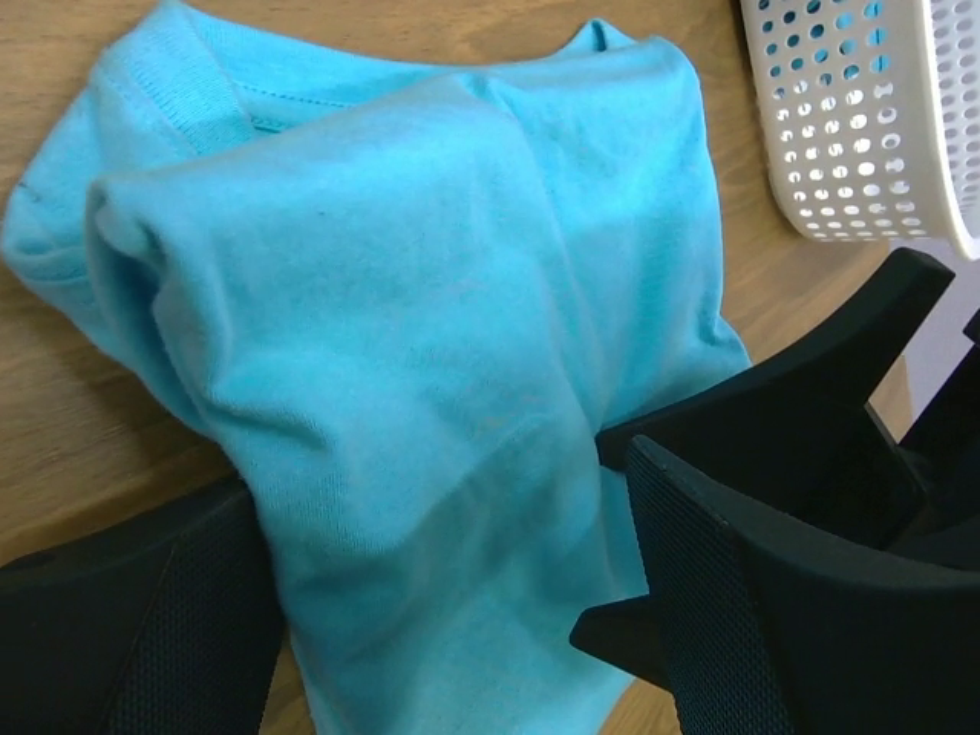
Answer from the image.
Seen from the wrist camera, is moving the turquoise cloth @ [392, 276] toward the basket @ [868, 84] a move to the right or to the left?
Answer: right
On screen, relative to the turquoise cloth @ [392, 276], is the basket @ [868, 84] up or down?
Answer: up
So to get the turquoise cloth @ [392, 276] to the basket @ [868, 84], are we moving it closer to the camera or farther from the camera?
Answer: farther
